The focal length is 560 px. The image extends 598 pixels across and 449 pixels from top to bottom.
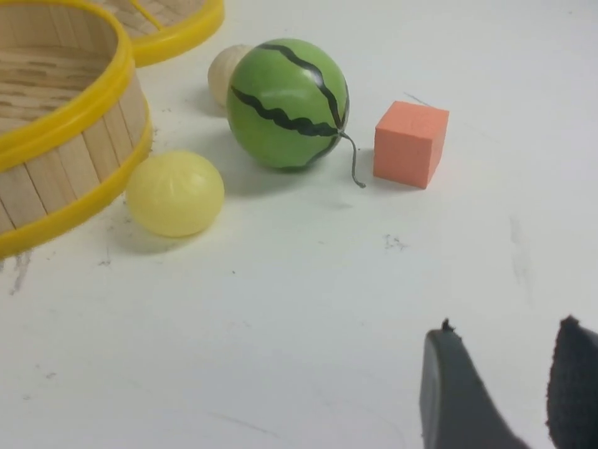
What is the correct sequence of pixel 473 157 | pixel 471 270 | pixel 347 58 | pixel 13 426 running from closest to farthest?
pixel 13 426, pixel 471 270, pixel 473 157, pixel 347 58

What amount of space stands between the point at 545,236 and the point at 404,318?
10.8cm

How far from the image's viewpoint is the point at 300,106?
0.333 metres

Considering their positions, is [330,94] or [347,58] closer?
[330,94]

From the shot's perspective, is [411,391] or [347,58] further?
[347,58]

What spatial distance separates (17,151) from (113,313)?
102mm

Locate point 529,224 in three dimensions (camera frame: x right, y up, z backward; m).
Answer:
(0.140, 0.000, -0.349)

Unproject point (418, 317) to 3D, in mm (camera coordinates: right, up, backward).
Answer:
(63, -49, -301)

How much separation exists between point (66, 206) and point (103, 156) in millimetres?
38

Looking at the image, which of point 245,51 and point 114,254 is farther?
point 245,51

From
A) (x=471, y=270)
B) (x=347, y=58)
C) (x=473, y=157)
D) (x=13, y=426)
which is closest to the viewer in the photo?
(x=13, y=426)

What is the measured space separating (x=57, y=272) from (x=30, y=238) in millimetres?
29

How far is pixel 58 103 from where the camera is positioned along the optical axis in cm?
38.9

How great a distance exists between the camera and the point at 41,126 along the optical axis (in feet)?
1.005

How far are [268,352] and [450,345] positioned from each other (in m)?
0.195

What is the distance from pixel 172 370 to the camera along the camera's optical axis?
0.282 meters

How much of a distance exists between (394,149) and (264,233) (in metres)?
0.099

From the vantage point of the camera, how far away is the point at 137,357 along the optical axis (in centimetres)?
28.8

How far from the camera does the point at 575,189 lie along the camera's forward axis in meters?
0.370

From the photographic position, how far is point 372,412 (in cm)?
26.2

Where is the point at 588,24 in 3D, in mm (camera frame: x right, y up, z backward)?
(269, 186, -539)

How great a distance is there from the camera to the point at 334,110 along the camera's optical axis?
342 mm

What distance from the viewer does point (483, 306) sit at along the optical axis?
0.305m
